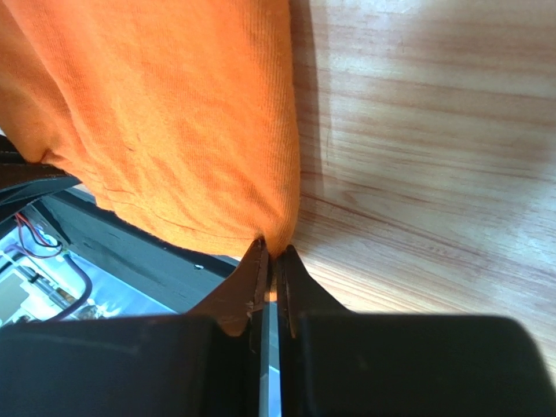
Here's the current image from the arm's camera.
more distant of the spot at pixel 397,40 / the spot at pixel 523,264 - The spot at pixel 523,264.
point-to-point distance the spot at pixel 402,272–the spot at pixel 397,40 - 3 inches.
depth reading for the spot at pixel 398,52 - 3 inches.
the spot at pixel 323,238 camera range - 5 inches.
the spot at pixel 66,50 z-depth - 5 inches.
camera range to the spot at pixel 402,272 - 5 inches.
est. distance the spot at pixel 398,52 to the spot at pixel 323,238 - 3 inches.
